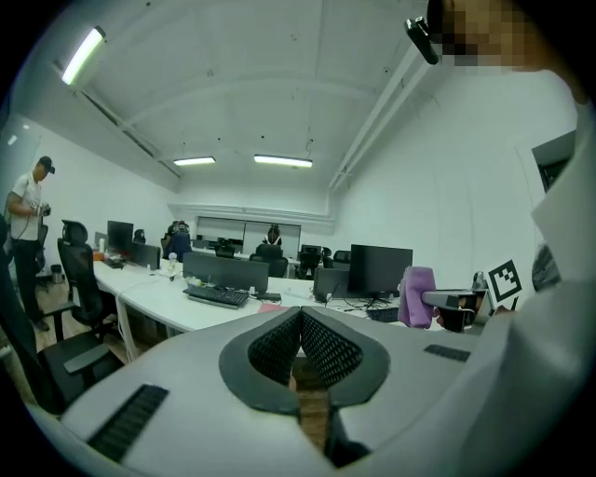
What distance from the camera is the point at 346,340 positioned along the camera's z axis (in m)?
0.061

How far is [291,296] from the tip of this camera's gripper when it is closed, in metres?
1.087

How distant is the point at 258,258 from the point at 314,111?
2.599m

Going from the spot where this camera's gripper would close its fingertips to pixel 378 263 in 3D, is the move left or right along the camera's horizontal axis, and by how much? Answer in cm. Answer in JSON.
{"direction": "right", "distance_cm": 61.1}

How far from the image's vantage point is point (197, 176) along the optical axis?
3866mm

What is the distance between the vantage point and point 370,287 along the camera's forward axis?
0.981 metres

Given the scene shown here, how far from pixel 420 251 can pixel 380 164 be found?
1.562m

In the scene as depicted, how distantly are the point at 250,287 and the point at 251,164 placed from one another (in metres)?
3.614

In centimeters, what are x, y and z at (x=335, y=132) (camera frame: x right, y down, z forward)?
(72.8, -209.2, 236.7)

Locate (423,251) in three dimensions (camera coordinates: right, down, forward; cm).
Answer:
(123.9, 13.1, 113.4)

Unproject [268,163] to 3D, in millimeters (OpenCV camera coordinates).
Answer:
(-812, -1998, 3470)

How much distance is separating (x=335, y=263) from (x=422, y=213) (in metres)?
1.314

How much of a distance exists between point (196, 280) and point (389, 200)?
7.847ft

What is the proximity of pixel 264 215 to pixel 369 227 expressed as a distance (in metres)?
2.862

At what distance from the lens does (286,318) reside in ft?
0.287

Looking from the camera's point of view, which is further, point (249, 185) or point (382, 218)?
point (249, 185)

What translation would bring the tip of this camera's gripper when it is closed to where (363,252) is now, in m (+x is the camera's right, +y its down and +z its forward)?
(0.479, 0.053, 0.893)

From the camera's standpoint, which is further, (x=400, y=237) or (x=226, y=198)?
(x=226, y=198)

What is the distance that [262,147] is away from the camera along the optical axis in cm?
296.9

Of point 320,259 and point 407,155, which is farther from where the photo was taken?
point 320,259

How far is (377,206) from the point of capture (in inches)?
81.06

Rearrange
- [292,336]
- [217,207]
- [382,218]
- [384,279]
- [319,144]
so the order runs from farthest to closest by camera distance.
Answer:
1. [217,207]
2. [319,144]
3. [382,218]
4. [384,279]
5. [292,336]

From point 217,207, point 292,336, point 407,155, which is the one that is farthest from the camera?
point 217,207

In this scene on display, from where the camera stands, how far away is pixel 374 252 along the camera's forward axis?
1008mm

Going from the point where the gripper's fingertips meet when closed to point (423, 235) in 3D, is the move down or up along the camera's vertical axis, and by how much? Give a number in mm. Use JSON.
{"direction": "up", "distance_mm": 81}

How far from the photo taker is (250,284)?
1065 mm

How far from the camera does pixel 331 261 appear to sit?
2186mm
